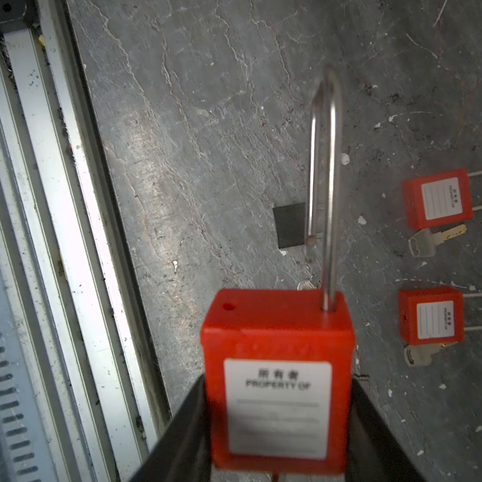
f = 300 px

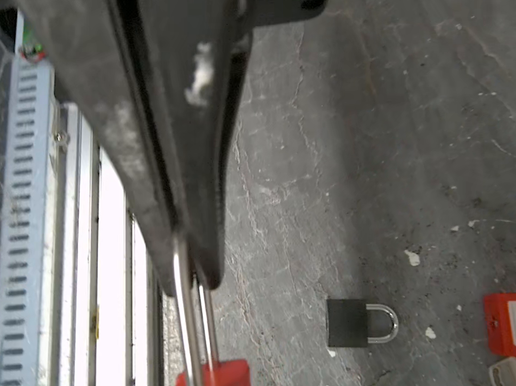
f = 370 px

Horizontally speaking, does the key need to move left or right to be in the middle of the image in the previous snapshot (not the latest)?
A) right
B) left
B)
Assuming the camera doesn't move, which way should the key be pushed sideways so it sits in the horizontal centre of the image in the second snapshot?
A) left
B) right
A)
